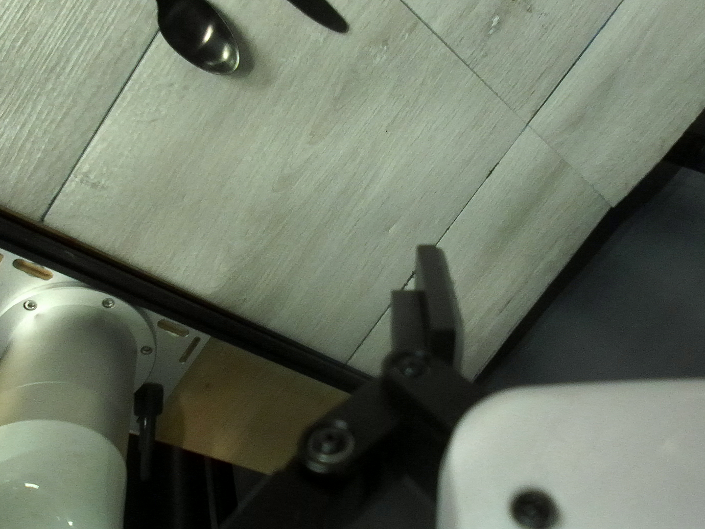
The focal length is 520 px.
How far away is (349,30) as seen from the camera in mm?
422

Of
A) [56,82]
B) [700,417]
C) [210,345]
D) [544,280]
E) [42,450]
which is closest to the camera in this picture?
[700,417]

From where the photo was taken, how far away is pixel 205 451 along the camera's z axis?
56.2 centimetres

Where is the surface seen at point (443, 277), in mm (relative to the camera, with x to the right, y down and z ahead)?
(22, 3, 128)

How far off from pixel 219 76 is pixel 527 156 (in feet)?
0.987

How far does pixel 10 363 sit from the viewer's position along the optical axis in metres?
0.363

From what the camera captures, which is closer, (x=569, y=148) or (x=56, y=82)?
(x=56, y=82)

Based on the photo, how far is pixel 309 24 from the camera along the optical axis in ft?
1.352

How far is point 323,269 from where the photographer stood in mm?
508

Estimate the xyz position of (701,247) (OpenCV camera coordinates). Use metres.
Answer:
(0.401, -0.020, 0.585)

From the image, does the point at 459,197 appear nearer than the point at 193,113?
No

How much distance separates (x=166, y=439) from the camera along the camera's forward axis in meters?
0.542

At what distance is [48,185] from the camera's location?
16.16 inches

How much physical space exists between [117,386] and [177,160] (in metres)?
0.180

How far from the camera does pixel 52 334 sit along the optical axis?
1.245 feet

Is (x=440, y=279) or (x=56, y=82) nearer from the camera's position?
(x=440, y=279)

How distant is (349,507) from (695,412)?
60 millimetres

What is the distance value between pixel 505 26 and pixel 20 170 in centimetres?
41.0

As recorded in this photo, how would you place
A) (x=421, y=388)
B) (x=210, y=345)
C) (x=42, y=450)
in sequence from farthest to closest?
(x=210, y=345), (x=42, y=450), (x=421, y=388)

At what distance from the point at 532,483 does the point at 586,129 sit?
0.532 meters

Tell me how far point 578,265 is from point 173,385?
1.619 feet

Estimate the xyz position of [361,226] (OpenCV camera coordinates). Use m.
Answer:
(0.009, -0.037, 0.499)

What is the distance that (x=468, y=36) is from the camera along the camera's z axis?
45.1 centimetres
